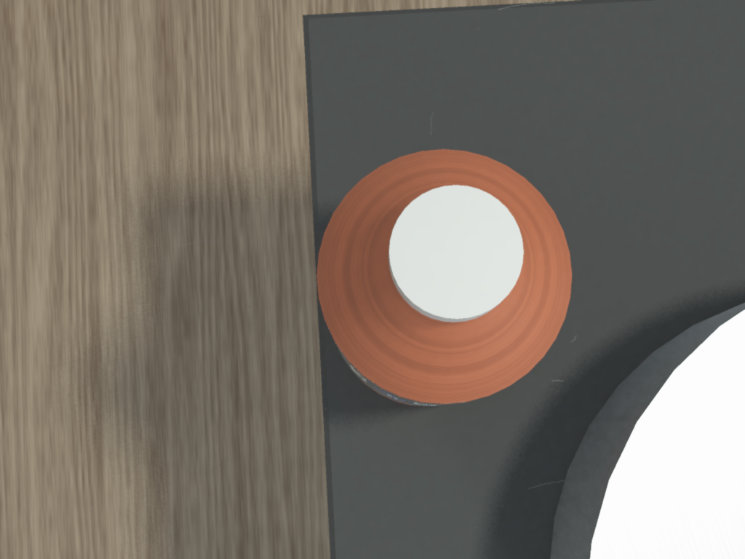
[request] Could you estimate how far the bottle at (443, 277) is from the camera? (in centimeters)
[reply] 35.3 centimeters
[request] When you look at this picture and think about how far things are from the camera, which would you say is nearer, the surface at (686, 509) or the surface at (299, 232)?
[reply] the surface at (686, 509)
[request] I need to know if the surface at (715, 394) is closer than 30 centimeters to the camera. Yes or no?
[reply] no
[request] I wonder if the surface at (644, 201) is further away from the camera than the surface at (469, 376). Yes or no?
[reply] yes
